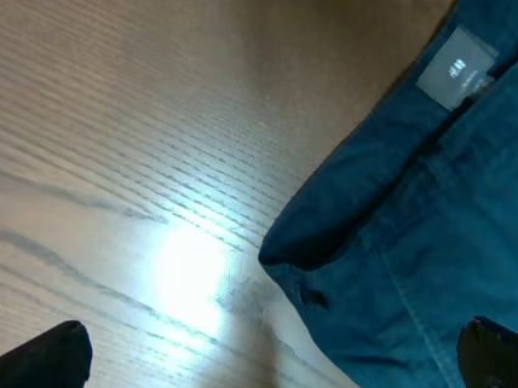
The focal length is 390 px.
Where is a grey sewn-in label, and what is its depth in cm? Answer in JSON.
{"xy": [454, 77], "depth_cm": 23.4}
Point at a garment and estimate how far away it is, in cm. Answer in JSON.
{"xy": [475, 212], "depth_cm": 25.6}
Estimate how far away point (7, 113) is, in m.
0.24
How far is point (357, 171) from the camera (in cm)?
25.0
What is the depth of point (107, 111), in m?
0.24
